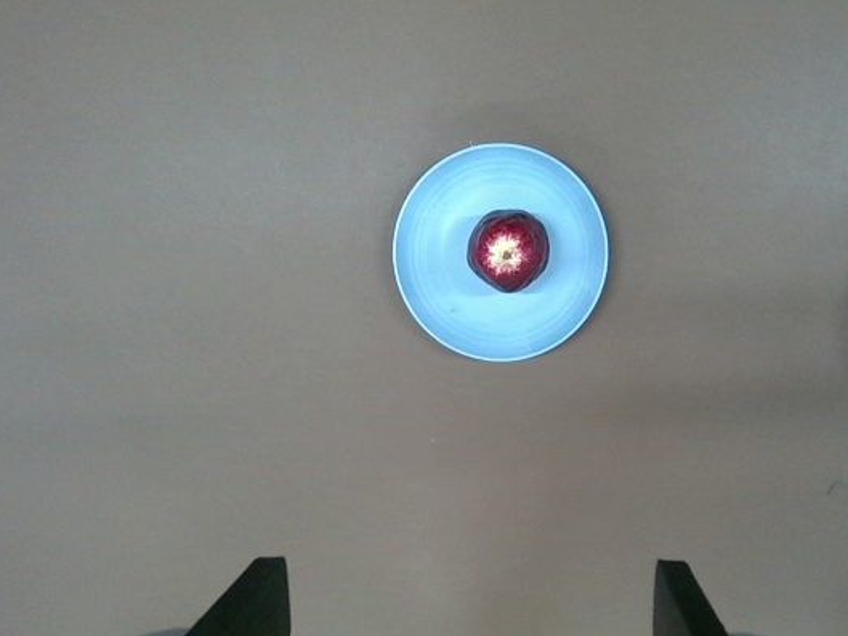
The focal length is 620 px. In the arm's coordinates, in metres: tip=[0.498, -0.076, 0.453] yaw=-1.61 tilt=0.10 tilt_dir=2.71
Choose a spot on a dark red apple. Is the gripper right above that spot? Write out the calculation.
Dark red apple: at (507, 255)
Where the gripper would land: (517, 344)
Offset right in the picture ≈ -0.005 m
Offset up in the picture ≈ 0.085 m
Picture right, in the arm's axes = (cos(yaw), sin(yaw)) = (cos(-1.61), sin(-1.61)) = (-0.039, -0.999)
Picture up, in the arm's axes = (-sin(yaw), cos(yaw)) = (0.999, -0.039)
Move = offset right * picture right + offset up * picture up = -0.005 * (-0.039, -0.999) + 0.085 * (0.999, -0.039) = (0.085, 0.002) m
Goal = tip + move = (0.498, -0.076) + (0.085, 0.002) = (0.583, -0.074) m
Distance to move = sqrt(0.085^2 + 0.002^2) = 0.085 m
Lined up (within 0.02 m)? 0.085 >= 0.02, so no
